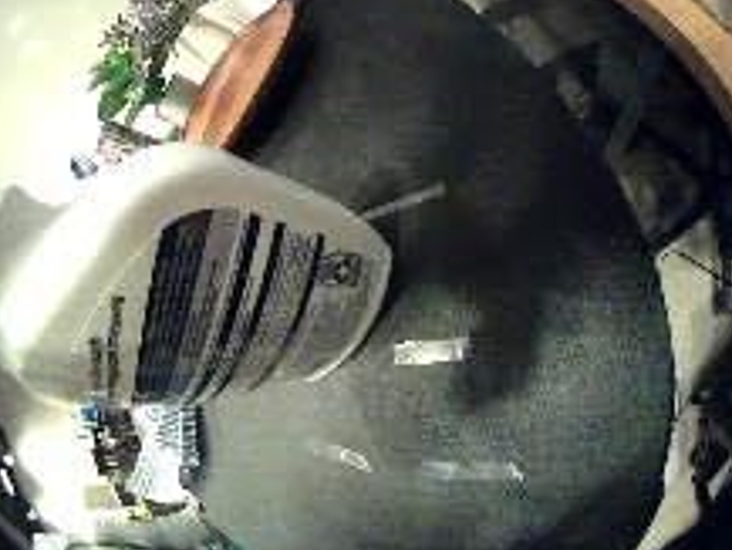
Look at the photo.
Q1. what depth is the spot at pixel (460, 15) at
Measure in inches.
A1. 4.4 in

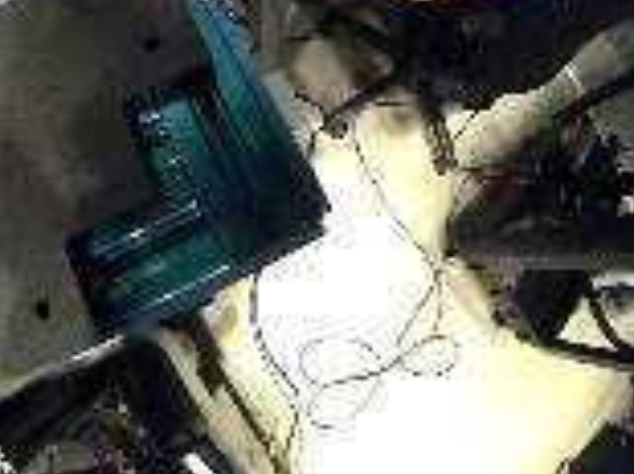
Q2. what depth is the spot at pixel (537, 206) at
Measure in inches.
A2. 34.3 in

